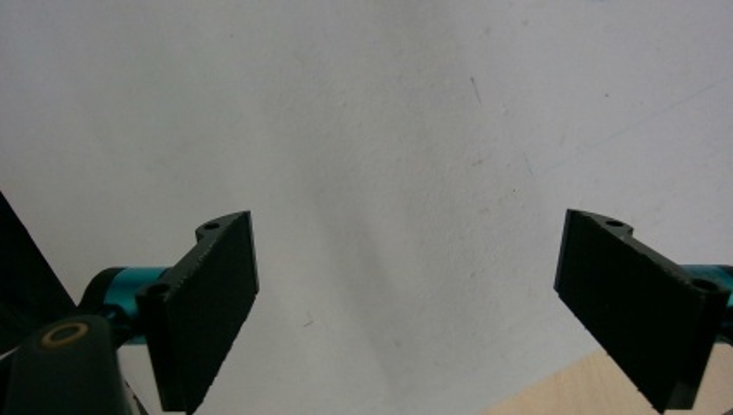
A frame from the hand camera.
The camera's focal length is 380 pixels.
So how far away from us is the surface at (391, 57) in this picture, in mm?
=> 200 mm
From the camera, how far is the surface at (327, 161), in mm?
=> 203 mm
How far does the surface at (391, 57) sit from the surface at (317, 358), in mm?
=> 174 mm
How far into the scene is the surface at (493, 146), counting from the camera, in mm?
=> 216 mm
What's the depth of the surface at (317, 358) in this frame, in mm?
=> 217 mm
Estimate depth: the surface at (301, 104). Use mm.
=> 197 mm
